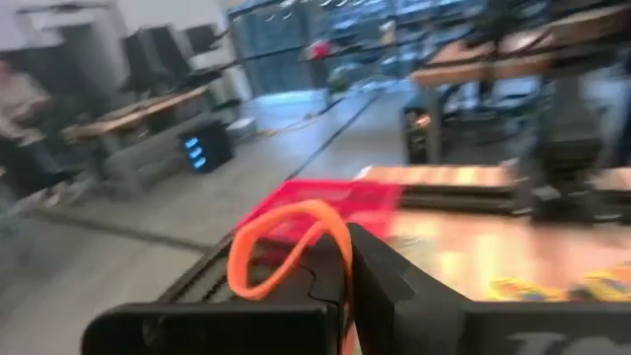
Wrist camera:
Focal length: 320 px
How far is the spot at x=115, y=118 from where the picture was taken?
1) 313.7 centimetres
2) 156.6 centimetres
1)
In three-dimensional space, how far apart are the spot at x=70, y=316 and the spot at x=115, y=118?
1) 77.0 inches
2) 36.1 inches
1)
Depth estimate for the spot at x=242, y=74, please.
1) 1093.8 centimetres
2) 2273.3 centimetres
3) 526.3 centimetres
3)
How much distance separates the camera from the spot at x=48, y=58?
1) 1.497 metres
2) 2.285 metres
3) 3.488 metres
3)
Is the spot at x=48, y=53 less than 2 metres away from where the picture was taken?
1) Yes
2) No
2)
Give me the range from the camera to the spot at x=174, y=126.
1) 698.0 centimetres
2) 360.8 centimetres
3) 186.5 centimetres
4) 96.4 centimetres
2)
